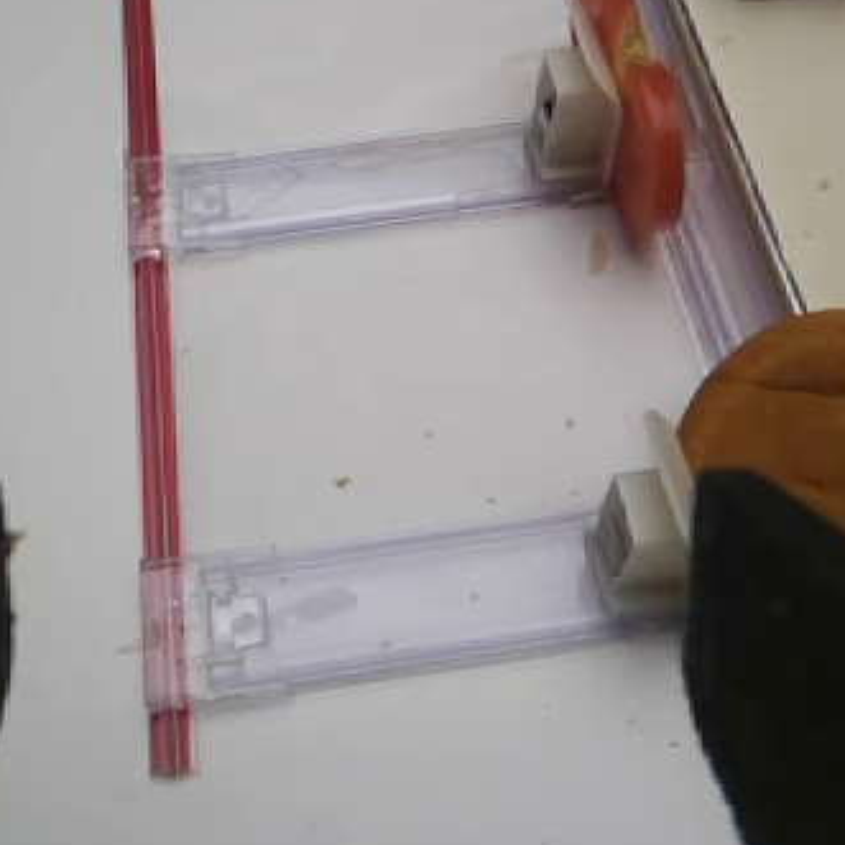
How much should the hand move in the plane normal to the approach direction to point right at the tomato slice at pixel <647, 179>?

Aligning the claw with the tomato slice at pixel <647, 179> in the tool frame takes 3.5 inches to the right and 1.4 inches down.

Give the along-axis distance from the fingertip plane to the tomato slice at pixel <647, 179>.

The along-axis distance from the fingertips to the tomato slice at pixel <647, 179> works out to 9.3 inches.

